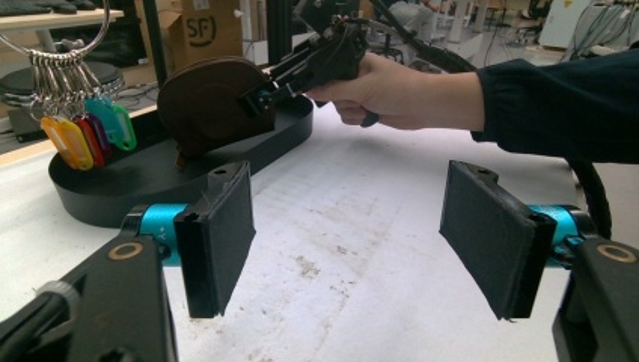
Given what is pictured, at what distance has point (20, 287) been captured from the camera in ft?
0.657

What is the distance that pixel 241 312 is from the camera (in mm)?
192

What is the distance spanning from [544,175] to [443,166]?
0.108 meters

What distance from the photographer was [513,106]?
0.321m

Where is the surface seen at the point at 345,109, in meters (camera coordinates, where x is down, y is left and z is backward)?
(-0.077, -0.031, -0.360)

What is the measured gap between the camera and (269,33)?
53.52 inches

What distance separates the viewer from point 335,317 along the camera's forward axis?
0.630 feet

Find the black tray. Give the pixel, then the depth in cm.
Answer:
[113,198], 23.5 cm

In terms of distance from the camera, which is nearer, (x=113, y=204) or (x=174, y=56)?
(x=113, y=204)

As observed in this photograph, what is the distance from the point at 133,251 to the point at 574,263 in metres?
0.089

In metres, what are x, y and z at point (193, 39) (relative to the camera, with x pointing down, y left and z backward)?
(-0.970, 0.865, -2.256)

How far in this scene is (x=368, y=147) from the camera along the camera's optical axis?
39.0 centimetres

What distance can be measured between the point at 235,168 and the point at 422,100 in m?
0.282

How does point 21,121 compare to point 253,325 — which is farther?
point 21,121

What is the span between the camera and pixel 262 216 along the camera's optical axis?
0.270m

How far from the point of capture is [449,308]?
201 mm

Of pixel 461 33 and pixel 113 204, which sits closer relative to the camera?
pixel 113 204

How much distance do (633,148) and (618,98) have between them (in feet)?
0.169
